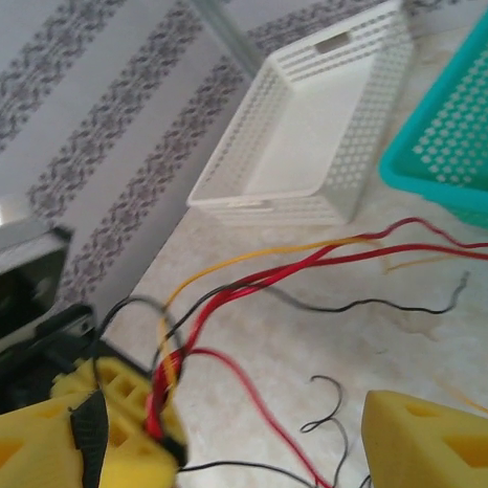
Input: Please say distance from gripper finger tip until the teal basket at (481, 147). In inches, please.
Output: 16.5 inches
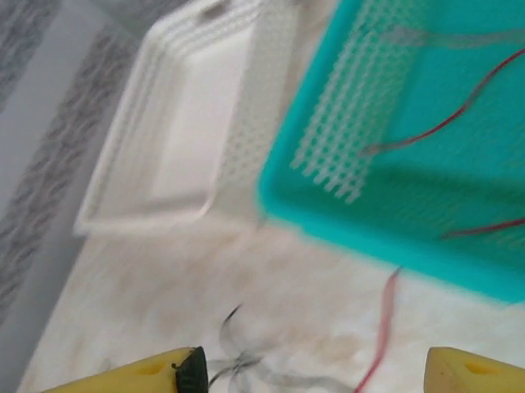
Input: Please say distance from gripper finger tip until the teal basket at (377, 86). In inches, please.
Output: 12.7 inches
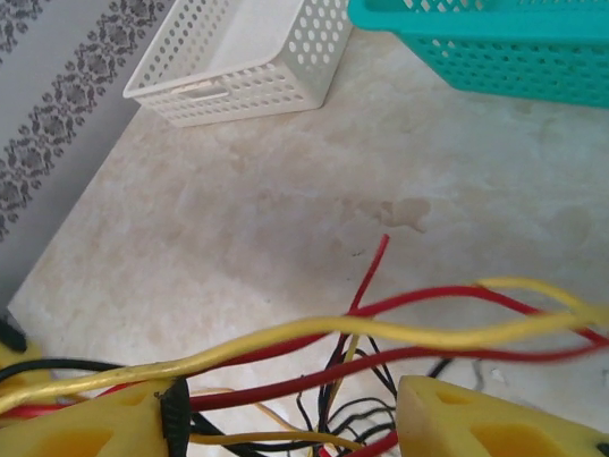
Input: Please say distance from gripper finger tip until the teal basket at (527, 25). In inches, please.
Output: 8.3 inches
